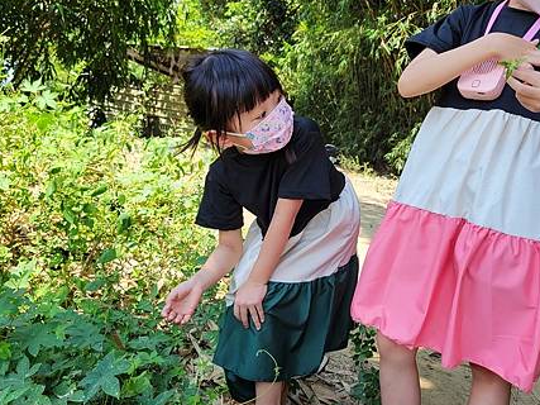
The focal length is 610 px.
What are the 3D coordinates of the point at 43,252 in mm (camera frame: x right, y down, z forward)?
(-806, 177, 2206)

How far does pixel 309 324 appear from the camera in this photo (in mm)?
1453

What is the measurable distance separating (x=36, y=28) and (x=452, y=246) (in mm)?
4766

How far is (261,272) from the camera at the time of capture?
1.39m

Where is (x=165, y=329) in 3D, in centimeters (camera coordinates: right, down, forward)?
(-32, 39, 188)

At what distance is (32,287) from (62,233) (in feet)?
0.89

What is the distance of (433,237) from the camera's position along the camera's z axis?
1.19 metres

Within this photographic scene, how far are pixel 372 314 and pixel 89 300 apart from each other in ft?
2.99

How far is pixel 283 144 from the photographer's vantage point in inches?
53.3

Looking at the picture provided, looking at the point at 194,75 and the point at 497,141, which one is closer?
the point at 497,141

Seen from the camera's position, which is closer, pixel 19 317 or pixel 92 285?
pixel 19 317

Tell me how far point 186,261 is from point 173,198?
438 mm

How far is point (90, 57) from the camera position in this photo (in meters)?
5.46

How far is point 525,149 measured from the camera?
1105 millimetres

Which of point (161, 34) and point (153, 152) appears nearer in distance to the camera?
point (153, 152)

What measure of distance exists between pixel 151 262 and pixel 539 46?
169 centimetres

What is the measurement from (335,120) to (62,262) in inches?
266

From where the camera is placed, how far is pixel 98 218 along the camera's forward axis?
228 centimetres

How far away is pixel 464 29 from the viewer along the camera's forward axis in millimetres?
1246

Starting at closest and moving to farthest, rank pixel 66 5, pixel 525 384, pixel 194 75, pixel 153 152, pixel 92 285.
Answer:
pixel 525 384 < pixel 194 75 < pixel 92 285 < pixel 153 152 < pixel 66 5

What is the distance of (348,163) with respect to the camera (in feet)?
25.2

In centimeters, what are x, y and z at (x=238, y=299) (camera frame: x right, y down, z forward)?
(-7, 22, 141)

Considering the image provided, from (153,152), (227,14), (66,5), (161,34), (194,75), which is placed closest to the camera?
(194,75)
